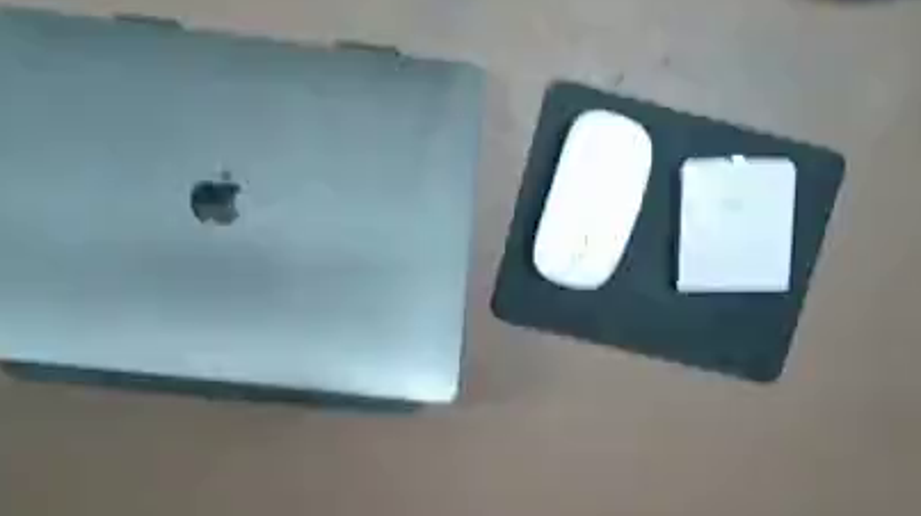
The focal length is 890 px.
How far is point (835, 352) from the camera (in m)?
0.61
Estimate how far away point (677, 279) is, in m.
0.59
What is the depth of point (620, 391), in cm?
60.8
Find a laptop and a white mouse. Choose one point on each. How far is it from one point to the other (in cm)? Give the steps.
Laptop: at (188, 206), depth ≈ 51.3 cm
White mouse: at (593, 204), depth ≈ 56.2 cm
Difference in the image plane ≈ 24.4 cm
Depth difference = 56.2 - 51.3 = 4.9 cm
Distance = √(difference in the image plane² + depth difference²) = √(24.4² + 4.9²) = 24.9 cm
